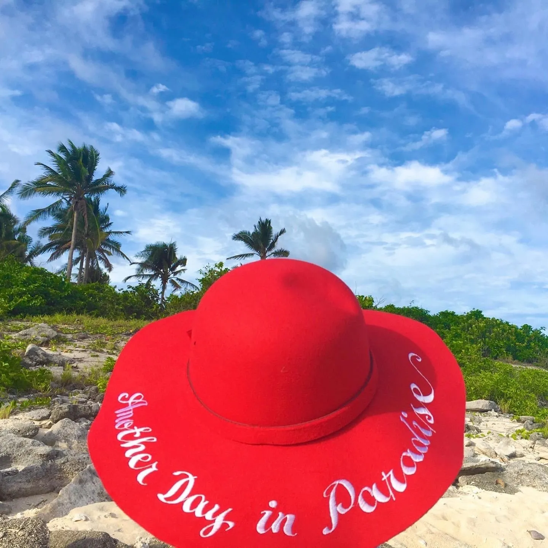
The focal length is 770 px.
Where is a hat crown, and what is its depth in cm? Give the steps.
Location: (277, 344)
Opposite edges: (188, 364), (364, 326)
Size in the image = sqrt((364 - 188)^2 + (364 - 326)^2) = 180 px
True size: about 18.1 cm
Depth = focal length * true size / size in the image = 770 * 18.1 / 180 = 77.4 cm
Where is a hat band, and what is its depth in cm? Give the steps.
Location: (285, 430)
Opposite edges: (203, 422), (365, 408)
Size in the image = sqrt((365 - 203)^2 + (422 - 408)^2) = 163 px
True size: about 16.4 cm
Depth = focal length * true size / size in the image = 770 * 16.4 / 163 = 77.5 cm
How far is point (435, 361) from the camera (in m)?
0.831
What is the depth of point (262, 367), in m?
0.772
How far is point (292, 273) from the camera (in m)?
0.790
